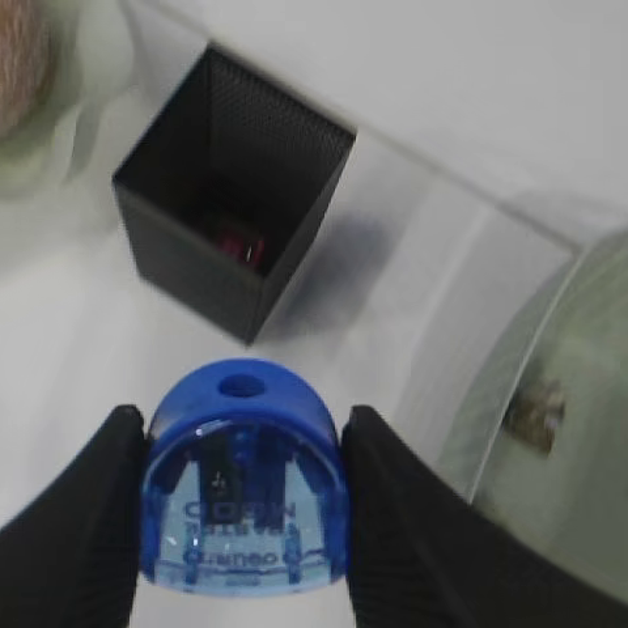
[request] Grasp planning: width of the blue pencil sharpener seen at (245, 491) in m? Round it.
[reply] Just about 0.03 meters.
